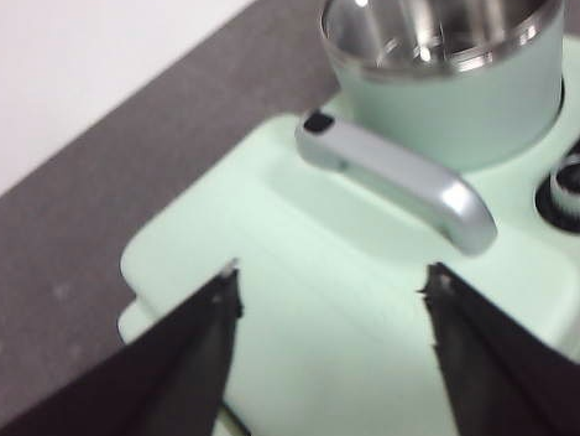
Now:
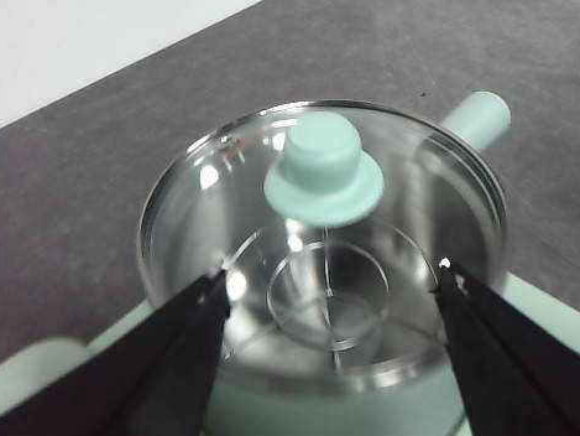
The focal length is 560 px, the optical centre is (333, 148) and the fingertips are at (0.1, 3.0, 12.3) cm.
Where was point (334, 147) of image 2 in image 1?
out of view
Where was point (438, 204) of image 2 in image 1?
out of view
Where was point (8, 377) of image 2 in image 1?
[261, 141]
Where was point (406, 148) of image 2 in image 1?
out of view
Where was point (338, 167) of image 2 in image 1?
out of view
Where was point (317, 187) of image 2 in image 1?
out of view
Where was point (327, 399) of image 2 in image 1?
[445, 79]
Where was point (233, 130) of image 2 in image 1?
out of view
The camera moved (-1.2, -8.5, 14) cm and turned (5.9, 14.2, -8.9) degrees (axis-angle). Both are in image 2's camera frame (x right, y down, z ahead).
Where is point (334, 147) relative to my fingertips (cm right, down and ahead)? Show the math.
Match in image 1: out of view, so can't triangulate
Depth by eye ≈ 21.6 cm
Right of the camera = (x − centre x) × depth / focal length = (334 − 333) × 21.6 / 560 = 0.0 cm
Down from the camera = (y − centre y) × depth / focal length = (147 − 148) × 21.6 / 560 = 0.0 cm
From the fingertips = (right, down, depth) − fingertips = (0.0, 0.0, 21.6) − (0.1, 3.0, 12.3) = (-0.1, -3.0, 9.3) cm
Between the fingers? no
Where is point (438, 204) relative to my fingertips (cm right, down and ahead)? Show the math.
Match in image 1: out of view, so can't triangulate
Depth by eye ≈ 28.2 cm
Right of the camera = (x − centre x) × depth / focal length = (438 − 333) × 28.2 / 560 = 5.3 cm
Down from the camera = (y − centre y) × depth / focal length = (204 − 148) × 28.2 / 560 = 2.8 cm
From the fingertips = (right, down, depth) − fingertips = (5.3, 2.8, 28.2) − (0.1, 3.0, 12.3) = (5.2, -0.2, 15.9) cm
Between the fingers? no
